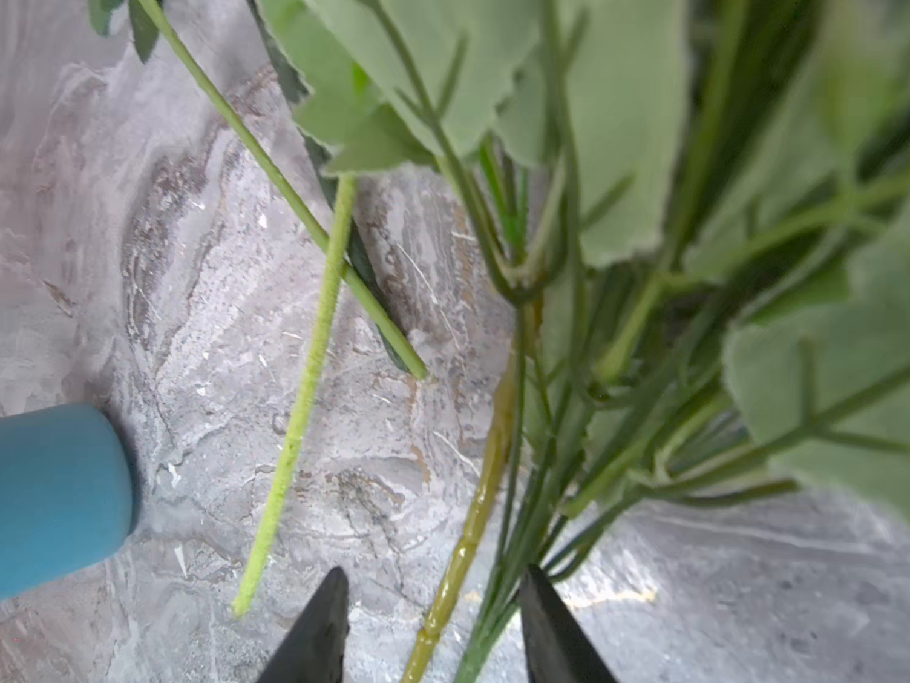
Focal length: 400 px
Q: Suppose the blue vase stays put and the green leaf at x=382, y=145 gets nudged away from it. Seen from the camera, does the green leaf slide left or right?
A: Right
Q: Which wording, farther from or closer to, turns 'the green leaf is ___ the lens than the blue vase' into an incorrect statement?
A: Farther from
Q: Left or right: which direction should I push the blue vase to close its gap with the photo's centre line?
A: Right
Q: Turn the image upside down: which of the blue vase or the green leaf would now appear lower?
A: The green leaf
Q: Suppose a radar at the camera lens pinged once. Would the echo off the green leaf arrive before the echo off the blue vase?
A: Yes
